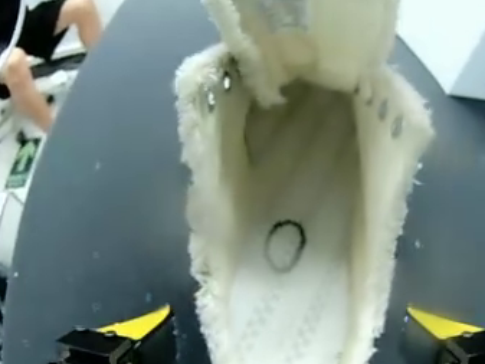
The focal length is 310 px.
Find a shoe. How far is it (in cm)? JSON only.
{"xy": [305, 134], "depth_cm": 21.0}
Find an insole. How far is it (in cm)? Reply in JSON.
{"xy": [288, 321], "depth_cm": 14.3}
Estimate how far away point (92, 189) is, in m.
0.176
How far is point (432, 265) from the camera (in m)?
0.185
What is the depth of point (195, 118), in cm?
9.6
